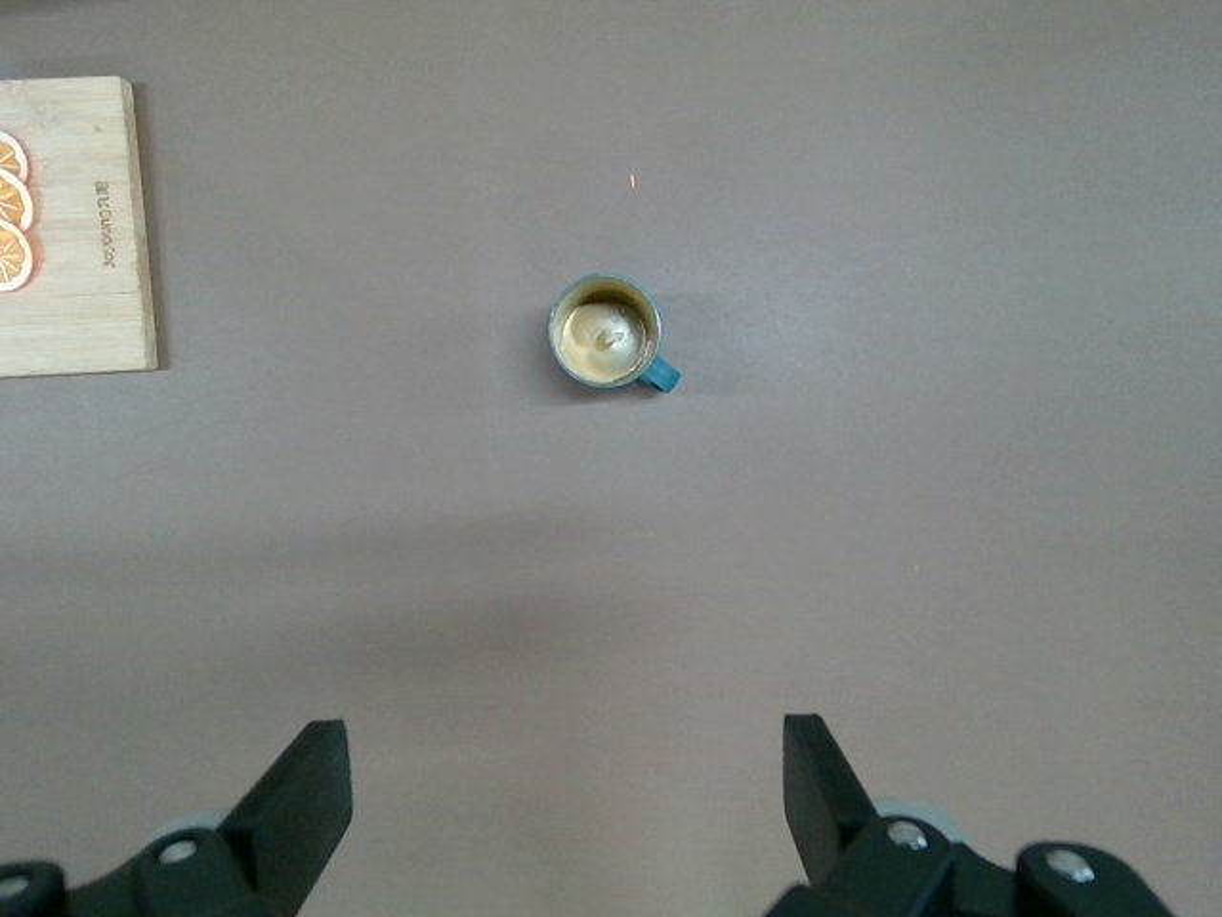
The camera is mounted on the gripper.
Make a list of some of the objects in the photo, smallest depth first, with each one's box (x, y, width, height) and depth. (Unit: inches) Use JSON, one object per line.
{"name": "wooden cutting board", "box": [0, 76, 157, 300], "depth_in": 24.1}
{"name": "blue mug", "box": [548, 273, 132, 119], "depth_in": 24.5}

